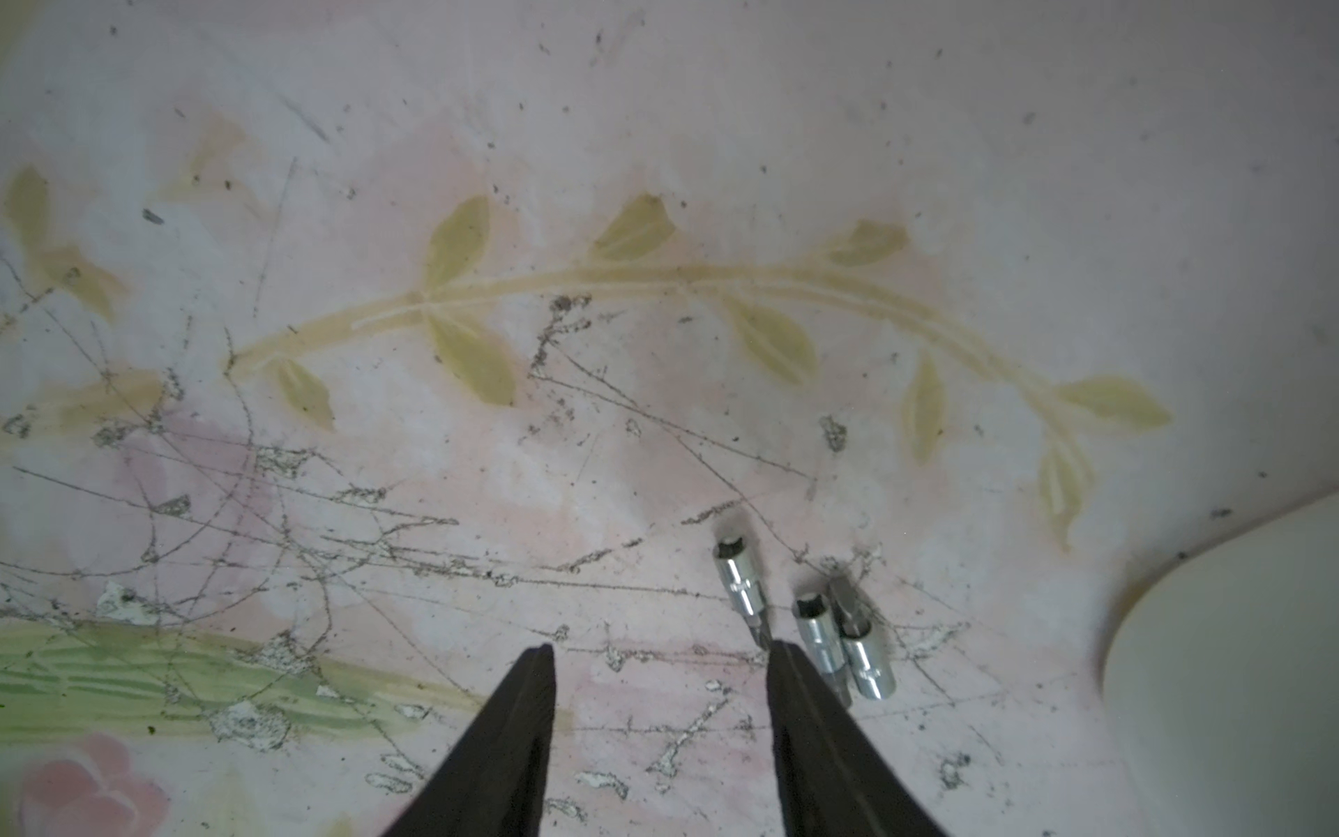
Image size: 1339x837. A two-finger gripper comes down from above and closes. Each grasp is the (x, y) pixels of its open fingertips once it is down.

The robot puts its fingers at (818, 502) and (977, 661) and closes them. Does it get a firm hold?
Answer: No

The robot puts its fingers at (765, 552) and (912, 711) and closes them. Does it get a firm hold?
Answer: Yes

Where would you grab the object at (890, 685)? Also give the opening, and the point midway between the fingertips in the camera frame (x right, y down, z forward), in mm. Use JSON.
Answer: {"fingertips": [[763, 674], [921, 590]], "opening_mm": 50, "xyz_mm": [51, 60, 135]}

